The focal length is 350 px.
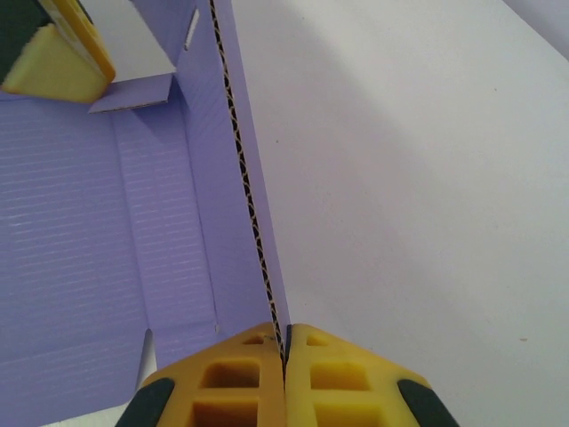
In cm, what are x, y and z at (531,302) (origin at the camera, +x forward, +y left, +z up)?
(25.9, -18.4, -6.8)

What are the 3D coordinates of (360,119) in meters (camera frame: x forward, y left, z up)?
(0.291, -0.062, 0.078)

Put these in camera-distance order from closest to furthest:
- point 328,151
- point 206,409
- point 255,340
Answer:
point 206,409 < point 255,340 < point 328,151

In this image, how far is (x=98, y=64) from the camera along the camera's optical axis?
17.0 centimetres

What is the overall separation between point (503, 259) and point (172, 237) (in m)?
0.25

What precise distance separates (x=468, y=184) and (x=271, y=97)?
0.18 metres

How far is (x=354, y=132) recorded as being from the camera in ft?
0.94

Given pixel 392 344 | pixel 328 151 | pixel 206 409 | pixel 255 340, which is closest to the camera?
pixel 206 409

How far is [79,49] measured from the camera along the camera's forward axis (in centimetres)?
15.8

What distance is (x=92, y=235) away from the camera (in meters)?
0.21

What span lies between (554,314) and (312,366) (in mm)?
276

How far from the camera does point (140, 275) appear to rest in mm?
208

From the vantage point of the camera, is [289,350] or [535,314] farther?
[535,314]

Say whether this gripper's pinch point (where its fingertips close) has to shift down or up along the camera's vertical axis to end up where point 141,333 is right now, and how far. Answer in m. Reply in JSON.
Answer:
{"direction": "down", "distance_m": 0.034}

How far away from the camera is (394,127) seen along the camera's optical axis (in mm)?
294

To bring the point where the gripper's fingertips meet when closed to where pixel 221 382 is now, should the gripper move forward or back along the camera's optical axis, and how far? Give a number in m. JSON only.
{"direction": "back", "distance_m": 0.020}

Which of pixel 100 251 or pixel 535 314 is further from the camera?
pixel 535 314

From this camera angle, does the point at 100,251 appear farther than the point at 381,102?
No

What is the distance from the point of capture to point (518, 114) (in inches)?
12.76

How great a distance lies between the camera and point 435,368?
9.09 inches

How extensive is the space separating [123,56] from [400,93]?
0.772 feet

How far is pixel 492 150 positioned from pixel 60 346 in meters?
0.35

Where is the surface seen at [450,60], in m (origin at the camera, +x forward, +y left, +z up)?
(0.334, -0.159, 0.147)

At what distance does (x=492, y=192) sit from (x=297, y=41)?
21.3 cm

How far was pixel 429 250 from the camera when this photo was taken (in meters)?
0.26

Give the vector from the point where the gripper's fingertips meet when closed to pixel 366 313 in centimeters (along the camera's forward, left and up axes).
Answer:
(14.3, -5.4, -3.3)

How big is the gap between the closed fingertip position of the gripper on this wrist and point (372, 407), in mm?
37
